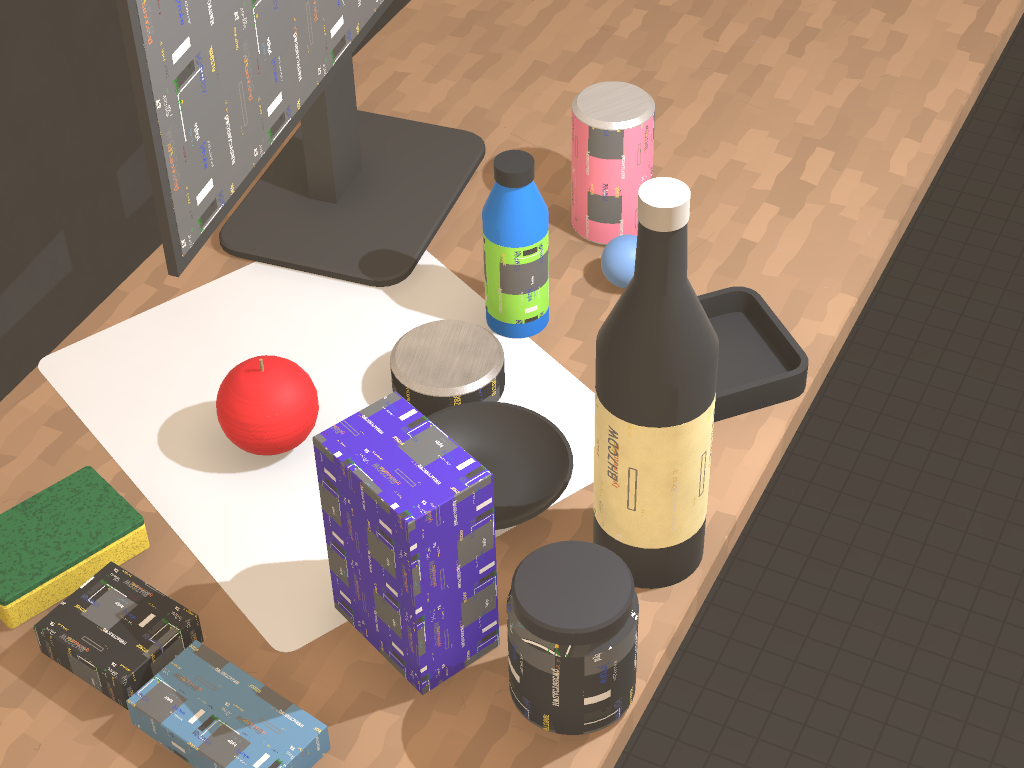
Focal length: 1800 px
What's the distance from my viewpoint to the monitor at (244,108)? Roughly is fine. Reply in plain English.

4 ft or so.

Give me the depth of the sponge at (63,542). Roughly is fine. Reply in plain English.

Close to 4 ft.

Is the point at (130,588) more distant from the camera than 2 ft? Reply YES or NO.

YES

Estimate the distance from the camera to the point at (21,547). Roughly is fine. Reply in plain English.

About 4 ft.

